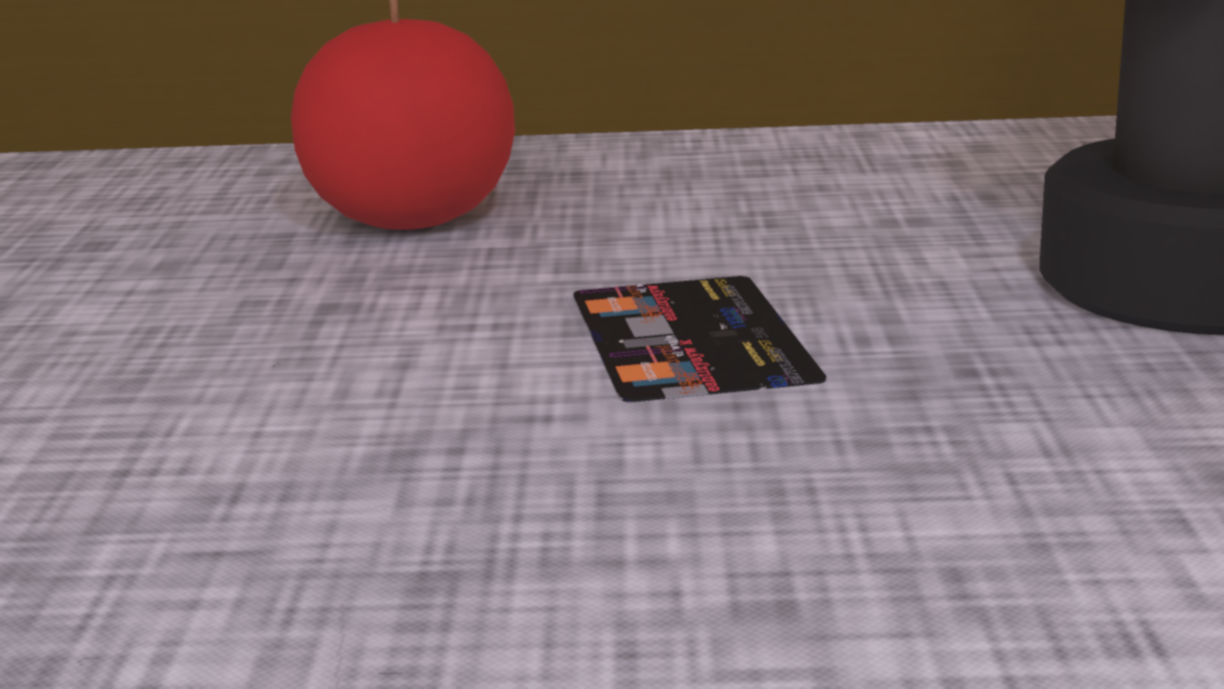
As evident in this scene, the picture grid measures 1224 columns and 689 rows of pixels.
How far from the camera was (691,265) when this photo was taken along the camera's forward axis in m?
0.513

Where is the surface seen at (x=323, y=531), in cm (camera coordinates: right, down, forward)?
(-6.2, 4.0, 35.5)

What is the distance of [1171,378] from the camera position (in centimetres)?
41.6

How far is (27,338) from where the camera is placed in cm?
47.4

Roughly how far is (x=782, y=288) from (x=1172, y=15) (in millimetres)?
132

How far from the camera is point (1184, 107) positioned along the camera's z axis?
1.443ft

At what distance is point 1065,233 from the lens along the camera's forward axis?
0.460 m

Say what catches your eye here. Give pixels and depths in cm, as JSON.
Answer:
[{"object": "card", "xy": [693, 339], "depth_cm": 45.1}]

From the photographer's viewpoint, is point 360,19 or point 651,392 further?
point 360,19

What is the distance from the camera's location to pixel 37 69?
3.177 feet

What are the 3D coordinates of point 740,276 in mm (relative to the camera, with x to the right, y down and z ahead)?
(39, -21, 500)

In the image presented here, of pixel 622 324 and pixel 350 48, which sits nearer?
pixel 622 324

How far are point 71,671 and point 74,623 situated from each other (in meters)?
0.018

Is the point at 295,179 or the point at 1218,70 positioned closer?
the point at 1218,70

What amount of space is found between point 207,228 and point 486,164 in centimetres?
10.5

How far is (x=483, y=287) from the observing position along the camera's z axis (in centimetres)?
50.1

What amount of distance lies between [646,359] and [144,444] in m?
0.130

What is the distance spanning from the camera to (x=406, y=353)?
451 millimetres
